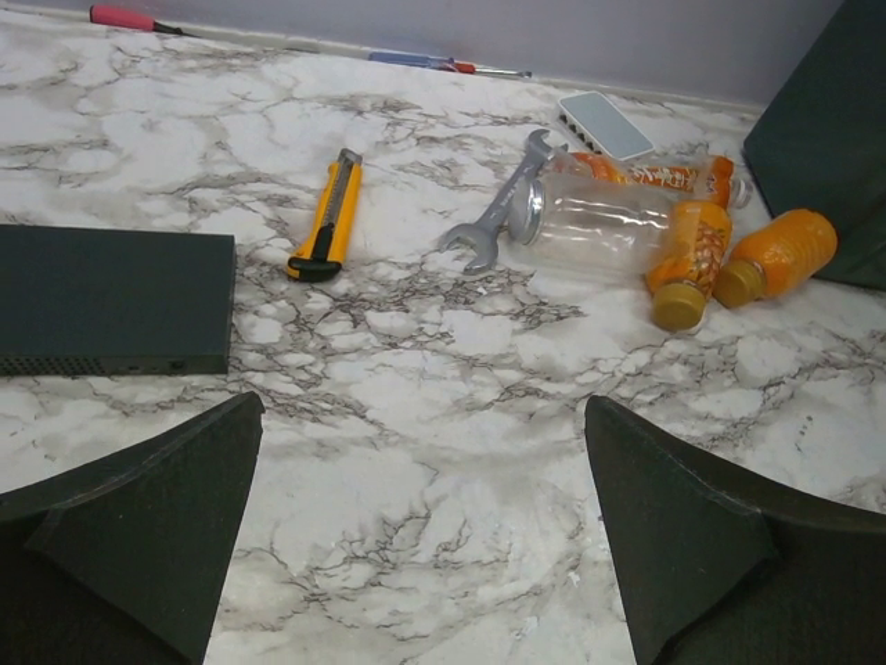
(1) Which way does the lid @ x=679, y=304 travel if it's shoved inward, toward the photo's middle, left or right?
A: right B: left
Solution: B
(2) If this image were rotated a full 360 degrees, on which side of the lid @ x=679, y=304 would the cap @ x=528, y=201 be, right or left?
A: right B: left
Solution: B
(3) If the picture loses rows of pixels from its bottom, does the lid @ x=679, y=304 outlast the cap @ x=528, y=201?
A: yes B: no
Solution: B
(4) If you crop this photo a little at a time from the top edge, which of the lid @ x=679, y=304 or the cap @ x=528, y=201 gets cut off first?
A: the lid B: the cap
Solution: B
